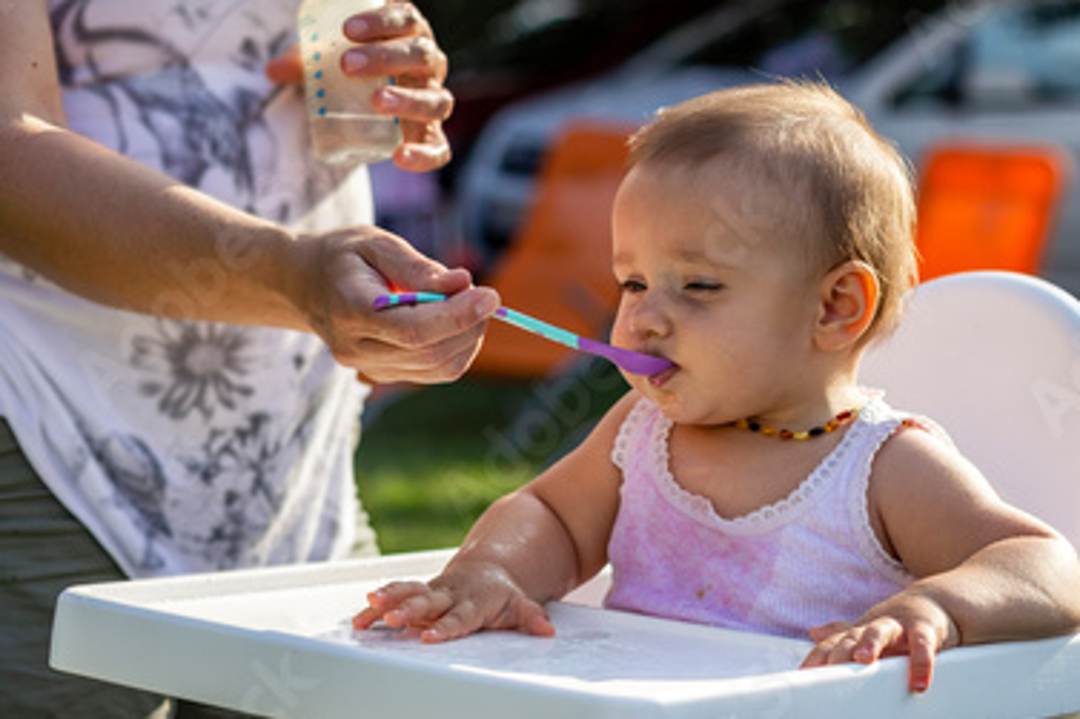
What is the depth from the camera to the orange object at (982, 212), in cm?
582.4
